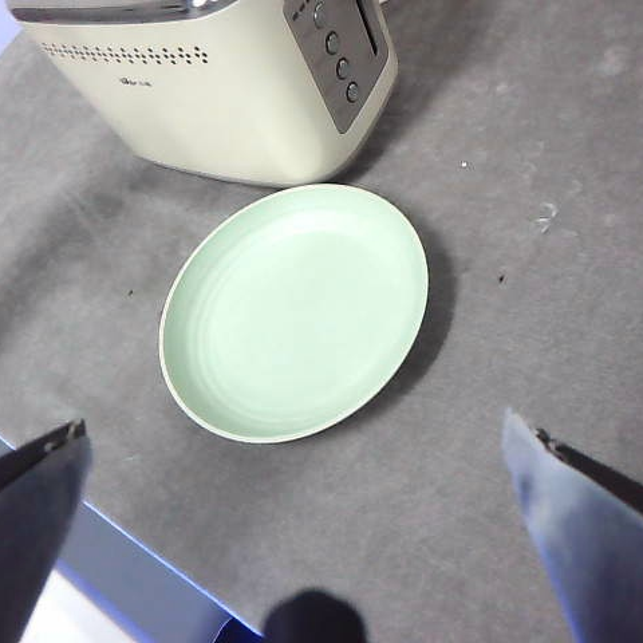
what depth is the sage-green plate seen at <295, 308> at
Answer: about 0.432 meters
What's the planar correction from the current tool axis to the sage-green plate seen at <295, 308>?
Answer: left: 0.005 meters and down: 0.076 meters
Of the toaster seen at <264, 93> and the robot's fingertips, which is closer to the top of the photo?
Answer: the toaster seen at <264, 93>
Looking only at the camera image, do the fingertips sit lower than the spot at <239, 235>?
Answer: yes
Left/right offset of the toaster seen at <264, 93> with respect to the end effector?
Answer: left: 0.024 meters
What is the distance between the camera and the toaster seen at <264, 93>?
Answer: about 0.387 meters
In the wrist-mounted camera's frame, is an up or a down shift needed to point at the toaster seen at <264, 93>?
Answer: up
